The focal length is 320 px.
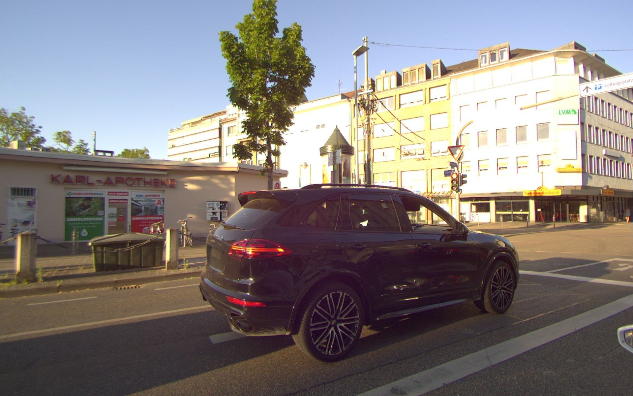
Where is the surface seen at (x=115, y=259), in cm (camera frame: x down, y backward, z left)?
(145, -829, 520)

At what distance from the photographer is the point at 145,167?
16862 millimetres

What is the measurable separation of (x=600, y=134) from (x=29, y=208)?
4941 cm

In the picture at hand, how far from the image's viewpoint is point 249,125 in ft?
32.9

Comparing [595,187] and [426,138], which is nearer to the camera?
[595,187]

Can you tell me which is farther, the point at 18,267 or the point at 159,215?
the point at 159,215

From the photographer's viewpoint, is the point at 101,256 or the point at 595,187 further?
the point at 595,187

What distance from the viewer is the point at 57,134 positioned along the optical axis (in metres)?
34.6

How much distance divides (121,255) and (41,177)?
10.1 m

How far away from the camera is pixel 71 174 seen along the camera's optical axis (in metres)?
15.4

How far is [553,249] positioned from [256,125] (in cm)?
1142

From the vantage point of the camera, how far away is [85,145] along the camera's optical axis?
122 feet

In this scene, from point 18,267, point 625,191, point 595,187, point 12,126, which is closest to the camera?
point 18,267

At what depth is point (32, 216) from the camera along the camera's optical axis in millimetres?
14443

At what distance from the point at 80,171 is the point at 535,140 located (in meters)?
37.9

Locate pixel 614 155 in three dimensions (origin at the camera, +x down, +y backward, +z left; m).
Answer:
(-4.97, -37.59, -34.19)

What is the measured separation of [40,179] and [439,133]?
3628 cm

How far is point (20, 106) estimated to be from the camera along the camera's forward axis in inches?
1065

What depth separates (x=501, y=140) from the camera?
4042cm

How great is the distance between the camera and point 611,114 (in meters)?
37.9

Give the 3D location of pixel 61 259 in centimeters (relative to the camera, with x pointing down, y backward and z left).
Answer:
(162, -923, 733)

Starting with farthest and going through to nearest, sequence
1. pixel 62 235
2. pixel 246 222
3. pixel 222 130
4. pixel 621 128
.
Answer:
pixel 222 130, pixel 621 128, pixel 62 235, pixel 246 222

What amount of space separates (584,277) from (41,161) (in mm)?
19974
